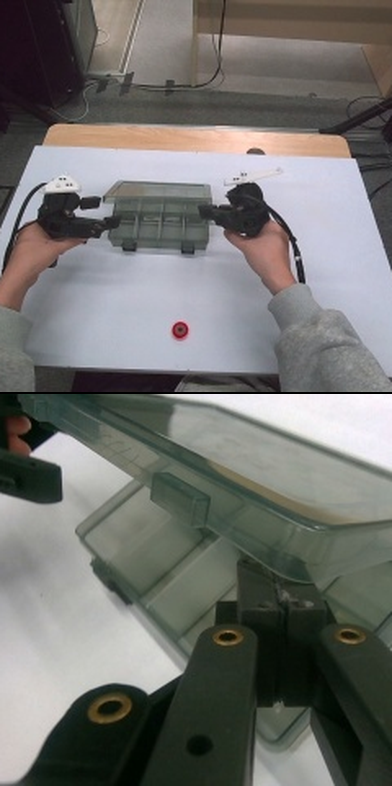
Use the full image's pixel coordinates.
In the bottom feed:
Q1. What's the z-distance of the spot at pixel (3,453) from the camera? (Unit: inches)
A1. 7.6 inches

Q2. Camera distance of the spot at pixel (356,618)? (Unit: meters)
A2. 0.184 meters

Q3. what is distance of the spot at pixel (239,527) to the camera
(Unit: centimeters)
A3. 9.5 centimeters

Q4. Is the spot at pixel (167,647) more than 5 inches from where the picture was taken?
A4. yes

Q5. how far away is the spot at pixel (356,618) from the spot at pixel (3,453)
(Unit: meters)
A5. 0.203 meters

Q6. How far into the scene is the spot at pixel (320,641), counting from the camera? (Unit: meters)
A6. 0.071 meters

